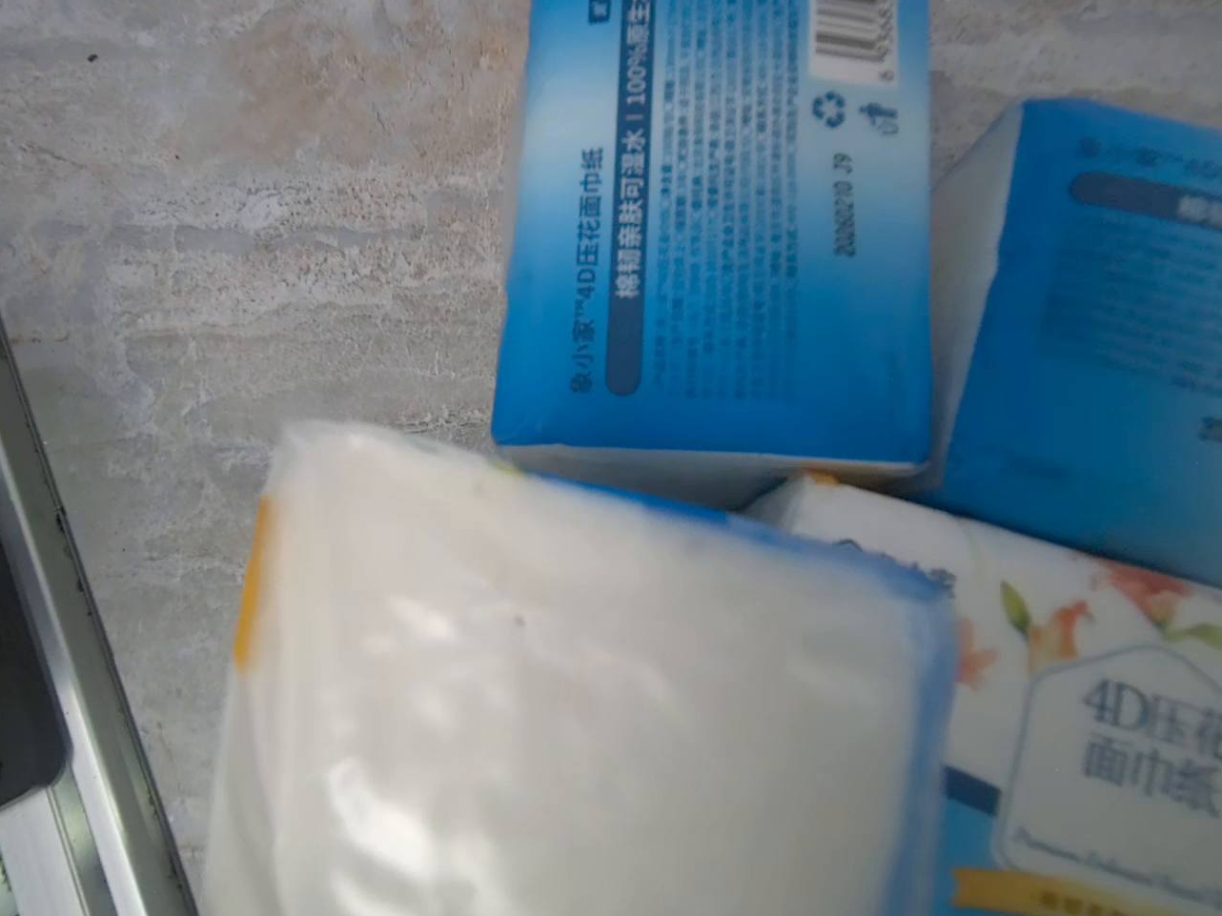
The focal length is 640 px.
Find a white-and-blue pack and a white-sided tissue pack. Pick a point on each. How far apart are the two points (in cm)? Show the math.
White-and-blue pack: at (1211, 304), depth ≈ 12.6 cm
White-sided tissue pack: at (716, 328), depth ≈ 13.3 cm
Difference in the image plane ≈ 9.6 cm
Depth difference = 13.3 - 12.6 = 0.7 cm
Straight-line distance = √(difference in the image plane² + depth difference²) = √(9.6² + 0.7²) = 9.6 cm
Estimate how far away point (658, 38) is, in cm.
14.5
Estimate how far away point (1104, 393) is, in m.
0.126
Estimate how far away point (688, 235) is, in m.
0.137
